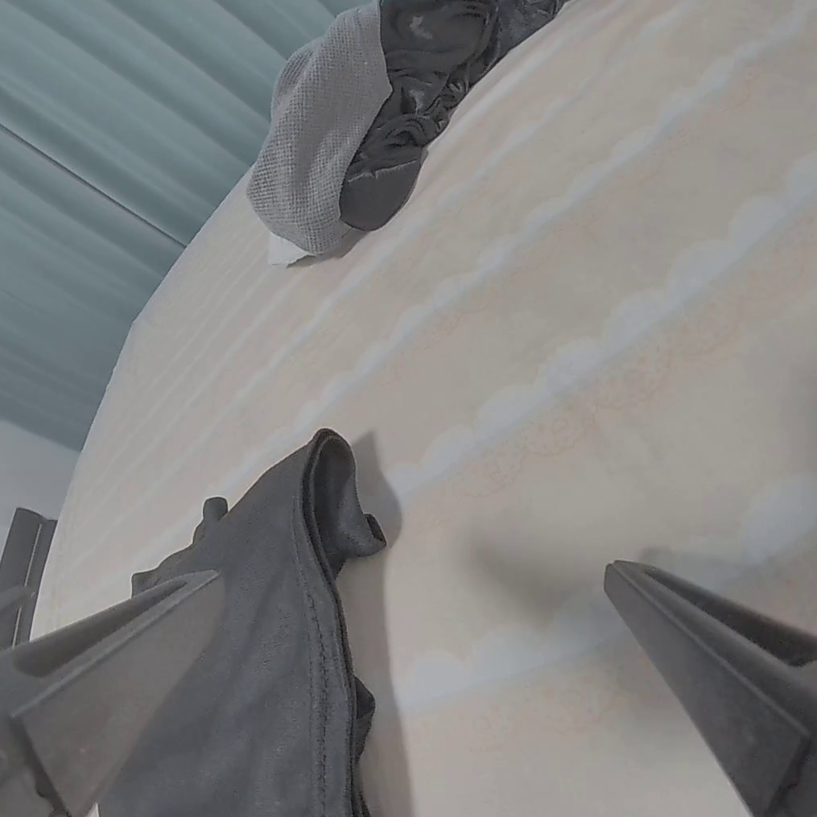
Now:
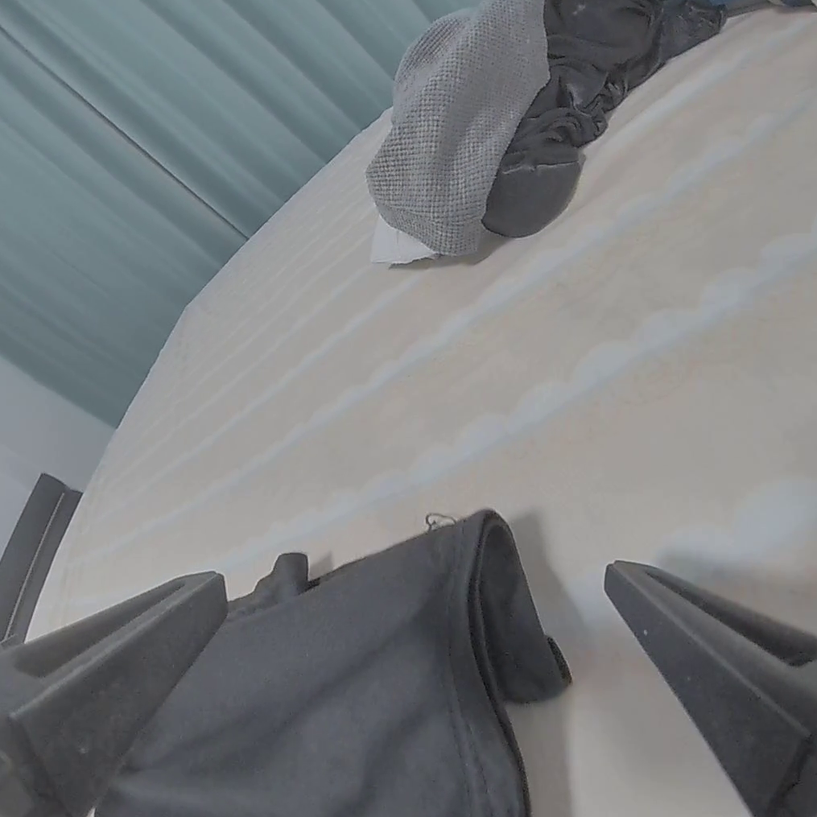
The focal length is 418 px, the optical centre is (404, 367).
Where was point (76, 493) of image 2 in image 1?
[52, 521]
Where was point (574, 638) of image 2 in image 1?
[390, 514]
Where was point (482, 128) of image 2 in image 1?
[330, 146]
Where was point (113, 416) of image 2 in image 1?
[77, 440]
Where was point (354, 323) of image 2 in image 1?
[261, 318]
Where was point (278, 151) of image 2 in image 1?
[207, 161]
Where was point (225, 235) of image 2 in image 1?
[165, 247]
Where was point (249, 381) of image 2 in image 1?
[187, 381]
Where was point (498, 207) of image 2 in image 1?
[350, 208]
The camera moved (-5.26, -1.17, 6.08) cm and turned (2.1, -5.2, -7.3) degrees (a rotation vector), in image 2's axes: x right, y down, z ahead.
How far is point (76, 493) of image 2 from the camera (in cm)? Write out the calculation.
Same point in image 1: (52, 521)
Lens distortion: too large to triangulate
Depth ~ 188.2 cm
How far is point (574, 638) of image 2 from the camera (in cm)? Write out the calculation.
Same point in image 1: (390, 514)
Lens distortion: too large to triangulate
Depth ~ 10.4 cm
